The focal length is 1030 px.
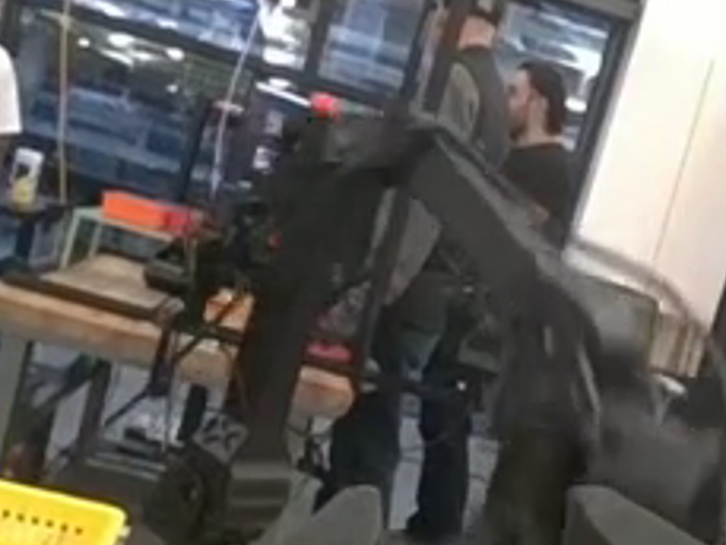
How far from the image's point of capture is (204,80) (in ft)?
14.060

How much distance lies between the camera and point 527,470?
0.562 metres

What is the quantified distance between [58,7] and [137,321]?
2.543m

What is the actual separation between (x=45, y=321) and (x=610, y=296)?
1.610 m

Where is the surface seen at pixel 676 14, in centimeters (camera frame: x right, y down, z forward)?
(131.1, -107.1, 433.5)

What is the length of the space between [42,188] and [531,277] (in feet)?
11.280

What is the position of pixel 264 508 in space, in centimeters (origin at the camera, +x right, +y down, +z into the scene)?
(-7.4, 17.9, 76.6)

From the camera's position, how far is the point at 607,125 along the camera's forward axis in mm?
4404

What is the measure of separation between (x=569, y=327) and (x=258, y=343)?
267mm

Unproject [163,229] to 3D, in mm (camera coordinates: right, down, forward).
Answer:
(-489, -100, 2552)

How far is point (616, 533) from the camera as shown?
0.090 metres

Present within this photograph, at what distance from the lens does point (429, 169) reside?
0.674 meters

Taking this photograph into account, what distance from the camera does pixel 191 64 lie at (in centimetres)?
428.0

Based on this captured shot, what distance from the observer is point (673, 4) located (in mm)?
4342

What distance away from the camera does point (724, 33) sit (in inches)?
168.06

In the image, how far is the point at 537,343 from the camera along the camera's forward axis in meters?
0.574
